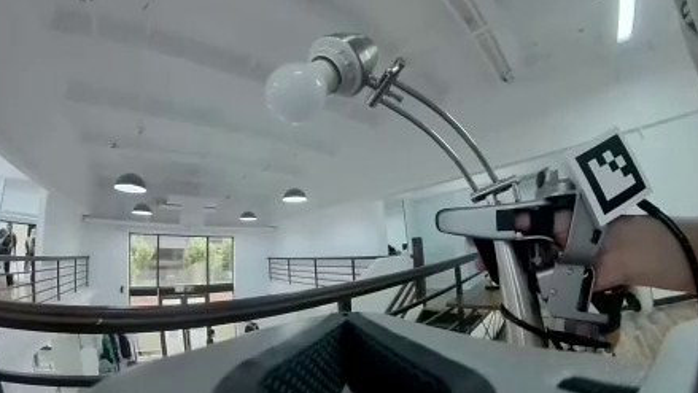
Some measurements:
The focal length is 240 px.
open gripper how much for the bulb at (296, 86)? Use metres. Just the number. 0.047
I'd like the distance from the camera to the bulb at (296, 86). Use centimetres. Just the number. 17.6
